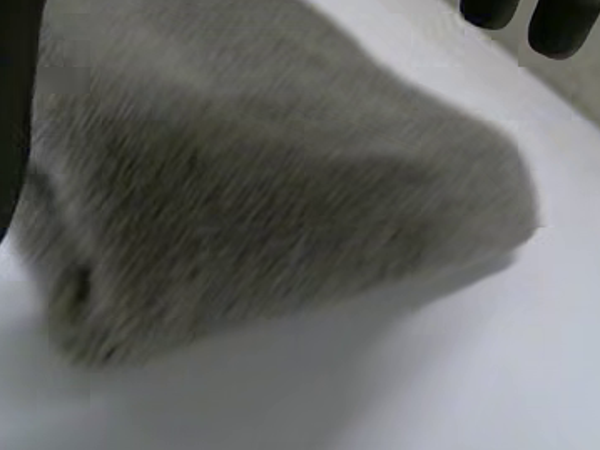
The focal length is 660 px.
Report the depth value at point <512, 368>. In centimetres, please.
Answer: Around 34.6 centimetres.
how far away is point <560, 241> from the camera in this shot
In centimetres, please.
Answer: Maybe 44.3 centimetres.
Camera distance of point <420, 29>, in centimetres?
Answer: Approximately 58.5 centimetres.
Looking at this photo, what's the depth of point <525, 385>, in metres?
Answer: I'd say 0.342 metres.
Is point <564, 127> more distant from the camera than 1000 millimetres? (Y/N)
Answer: N.
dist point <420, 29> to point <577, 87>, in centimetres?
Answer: It's about 16.4 centimetres.
